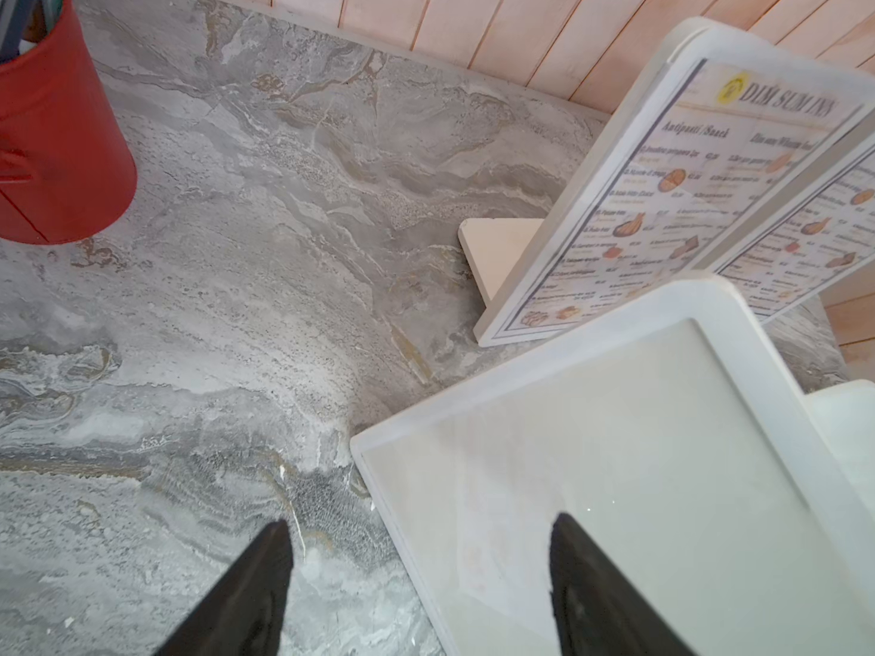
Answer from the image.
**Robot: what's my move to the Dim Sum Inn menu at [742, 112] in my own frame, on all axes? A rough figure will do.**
right by 156 millimetres, then up by 79 millimetres, then forward by 150 millimetres

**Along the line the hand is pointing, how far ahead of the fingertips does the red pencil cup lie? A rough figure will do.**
approx. 121 millimetres

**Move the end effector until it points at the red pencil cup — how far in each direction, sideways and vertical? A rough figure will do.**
left by 175 millimetres, then up by 71 millimetres

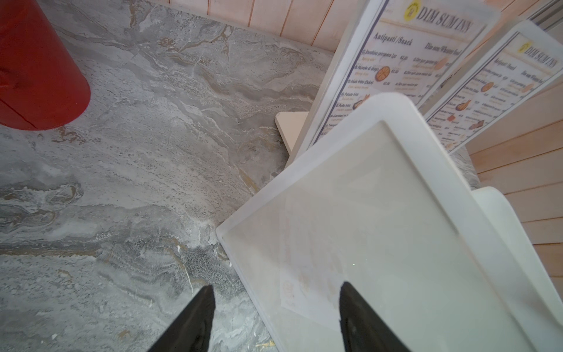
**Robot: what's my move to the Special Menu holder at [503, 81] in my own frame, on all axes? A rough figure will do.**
right by 318 millimetres, then up by 79 millimetres, then forward by 243 millimetres

